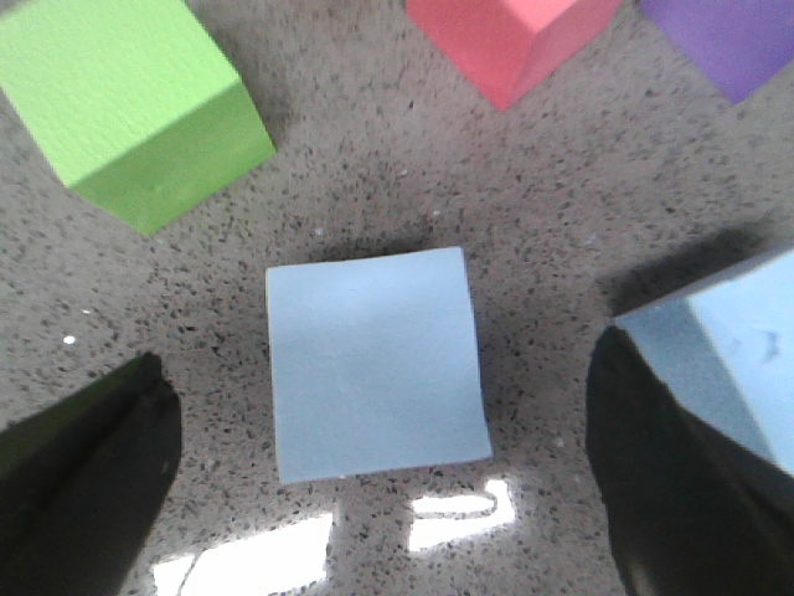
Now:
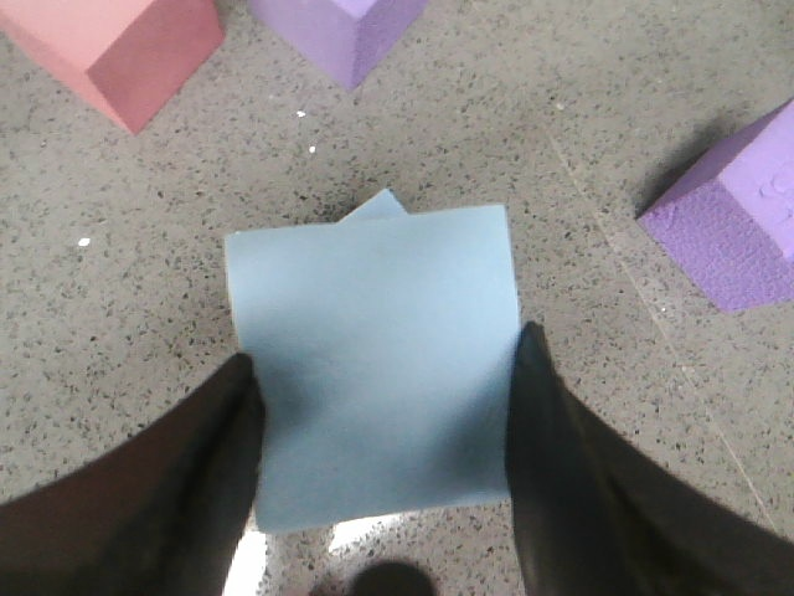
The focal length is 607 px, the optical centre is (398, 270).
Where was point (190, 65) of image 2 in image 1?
[575, 49]
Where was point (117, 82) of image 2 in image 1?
[539, 52]
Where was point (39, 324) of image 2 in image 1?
hidden
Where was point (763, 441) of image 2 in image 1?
out of view
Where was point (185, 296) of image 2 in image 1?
[529, 293]
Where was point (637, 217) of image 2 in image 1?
out of view
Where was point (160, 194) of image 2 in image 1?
[517, 180]
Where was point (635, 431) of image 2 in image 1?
out of view
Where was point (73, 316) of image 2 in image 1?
hidden
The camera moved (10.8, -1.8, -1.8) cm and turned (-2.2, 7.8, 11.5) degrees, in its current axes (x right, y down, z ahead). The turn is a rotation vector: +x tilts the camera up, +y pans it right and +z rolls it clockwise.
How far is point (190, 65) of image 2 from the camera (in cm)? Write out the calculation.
Same point in image 1: (575, 49)
Lens distortion: small
Without the rotation = (575, 49) rotated by (2.2, -7.8, -11.5) degrees = (442, 6)
Disparity in x = 442 - 190 = 252 px
Pixels from centre = 442 - 398 = 44 px
Depth = (focal length × move right - pixels from centre × move ahead) / disparity = (607 × 10.8 - 44 × (-1.8)) / 252 = (6555.6 - (-79.2)) / 252 = 6634.8 / 252 = 26.3 cm
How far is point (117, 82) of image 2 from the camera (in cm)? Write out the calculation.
Same point in image 1: (539, 52)
Lens distortion: small
Without the rotation = (539, 52) rotated by (2.2, -7.8, -11.5) degrees = (408, 14)
Disparity in x = 408 - 117 = 291 px
Pixels from centre = 408 - 398 = 10 px
Depth = (focal length × move right - pixels from centre × move ahead) / disparity = (607 × 10.8 - 10 × (-1.8)) / 291 = (6555.6 - (-18)) / 291 = 6573.6 / 291 = 22.6 cm
